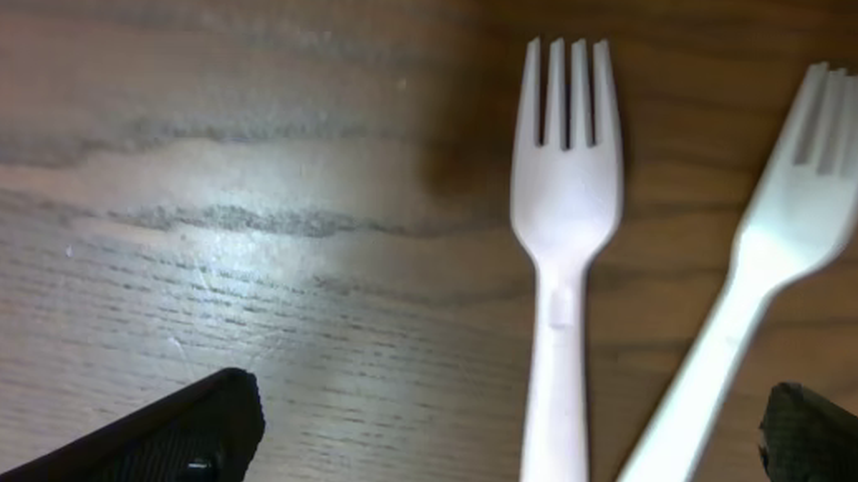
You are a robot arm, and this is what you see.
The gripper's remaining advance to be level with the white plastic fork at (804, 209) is 0.049m.
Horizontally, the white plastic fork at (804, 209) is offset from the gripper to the right.
